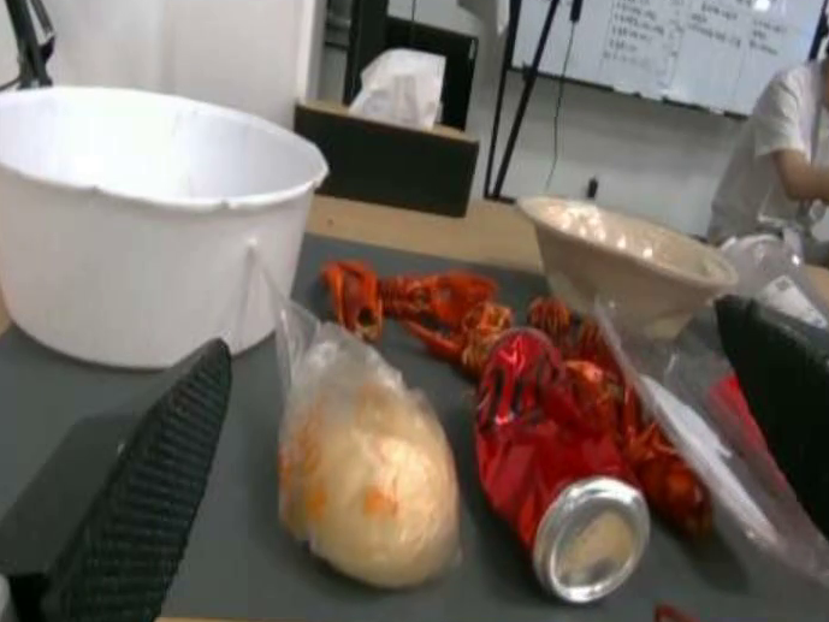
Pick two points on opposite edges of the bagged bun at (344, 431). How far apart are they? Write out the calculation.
Real size: about 7.6 cm
Endpoints: (280, 434), (442, 427)
Apparent size = sqrt((442 - 280)^2 + (434 - 427)^2) = 162 px
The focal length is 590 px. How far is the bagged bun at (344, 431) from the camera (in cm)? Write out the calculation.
Distance = focal length * real size / apparent size = 590 * 7.6 / 162 = 27.7 cm
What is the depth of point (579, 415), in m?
0.321
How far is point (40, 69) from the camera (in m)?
0.582
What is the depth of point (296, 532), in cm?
26.3
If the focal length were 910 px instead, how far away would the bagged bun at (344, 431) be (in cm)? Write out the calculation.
Distance = focal length * real size / apparent size = 910 * 7.6 / 162 = 42.7 cm
